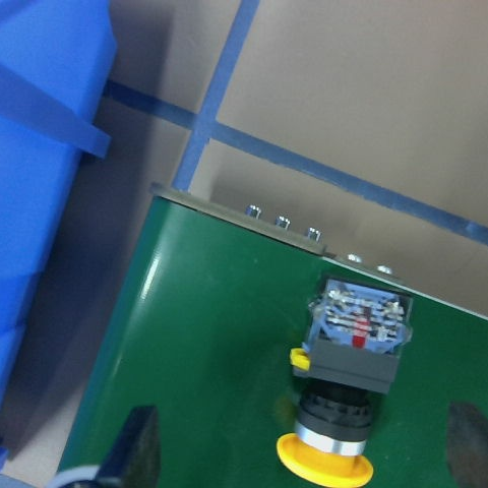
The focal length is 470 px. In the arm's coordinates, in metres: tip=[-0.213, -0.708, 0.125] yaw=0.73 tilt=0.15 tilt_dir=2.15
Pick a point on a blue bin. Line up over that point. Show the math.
Blue bin: pixel (22, 65)
Going straight down, the gripper lands at: (289, 381)
Gap right in the picture ≈ -0.093 m
Gap up in the picture ≈ 0.122 m
Picture right, in the arm's axes = (cos(yaw), sin(yaw)) = (cos(0.73), sin(0.73)) = (0.745, 0.667)
Picture up, in the arm's axes = (-sin(yaw), cos(yaw)) = (-0.667, 0.745)
Move = gap right · picture right + gap up · picture up = -0.093 · (0.745, 0.667) + 0.122 · (-0.667, 0.745) = (-0.151, 0.029) m
New position = tip + move = (-0.213, -0.708) + (-0.151, 0.029) = (-0.364, -0.679) m
Length of the move = √((-0.151)² + 0.029²) = 0.154 m
Already lined up (within 0.02 m)? 0.154 ≥ 0.02, so no
